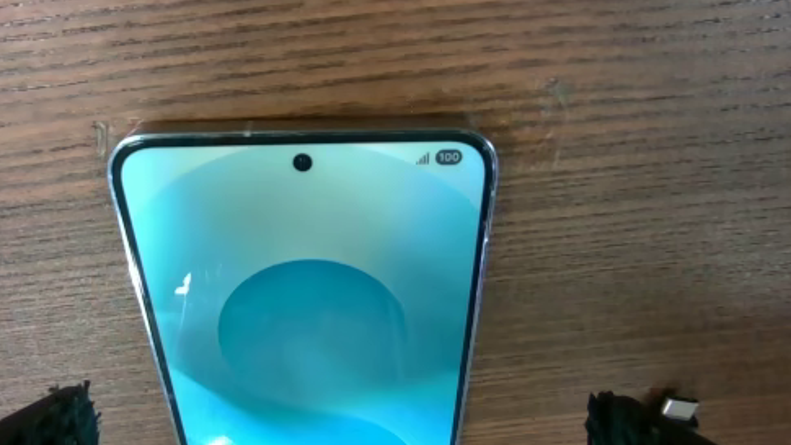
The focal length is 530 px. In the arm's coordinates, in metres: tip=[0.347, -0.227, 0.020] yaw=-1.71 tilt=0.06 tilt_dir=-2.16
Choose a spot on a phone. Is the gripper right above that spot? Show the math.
Phone: at (307, 232)
Going straight down, the gripper lands at: (343, 337)
Gap right in the image ≈ -0.007 m
Gap up in the image ≈ 0.026 m
Image right, in the arm's axes = (cos(yaw), sin(yaw)) = (cos(-1.71), sin(-1.71)) = (-0.139, -0.990)
Image up, in the arm's axes = (-sin(yaw), cos(yaw)) = (0.990, -0.139)
Move = gap right · image right + gap up · image up = -0.007 · (-0.139, -0.990) + 0.026 · (0.990, -0.139) = (0.027, 0.003) m
New position = tip + move = (0.347, -0.227) + (0.027, 0.003) = (0.374, -0.224) m
Length of the move = √(0.027² + 0.003²) = 0.027 m
Lined up (within 0.02 m)? 0.027 ≥ 0.02, so no
